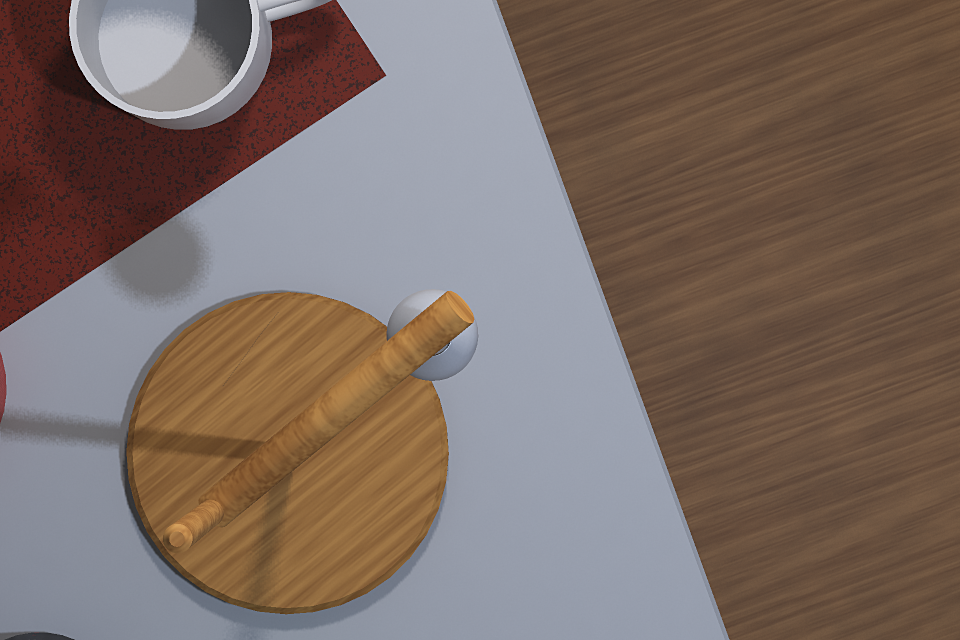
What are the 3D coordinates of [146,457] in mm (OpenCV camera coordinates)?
(-147, 60, 1383)

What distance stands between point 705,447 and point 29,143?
72.8 cm

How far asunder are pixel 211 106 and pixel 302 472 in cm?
17.4

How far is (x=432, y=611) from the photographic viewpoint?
1.398m

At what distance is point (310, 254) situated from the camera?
139.7 centimetres

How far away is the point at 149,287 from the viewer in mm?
1397

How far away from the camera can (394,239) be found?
4.583 ft

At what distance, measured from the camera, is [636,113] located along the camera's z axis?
79.39 inches

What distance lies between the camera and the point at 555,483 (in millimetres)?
1397

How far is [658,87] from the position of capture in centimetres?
201.6

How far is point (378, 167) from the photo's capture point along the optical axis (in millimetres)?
1397

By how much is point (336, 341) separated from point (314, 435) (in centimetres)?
40.8

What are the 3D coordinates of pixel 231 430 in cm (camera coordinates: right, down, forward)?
(-10.9, 4.9, 138.3)

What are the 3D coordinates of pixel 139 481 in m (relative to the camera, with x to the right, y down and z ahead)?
(-0.150, 0.071, 1.383)

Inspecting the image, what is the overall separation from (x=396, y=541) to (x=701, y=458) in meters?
0.659

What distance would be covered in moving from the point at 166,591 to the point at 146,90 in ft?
0.729

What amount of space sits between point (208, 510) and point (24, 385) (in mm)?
461

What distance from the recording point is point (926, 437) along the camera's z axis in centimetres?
201.8
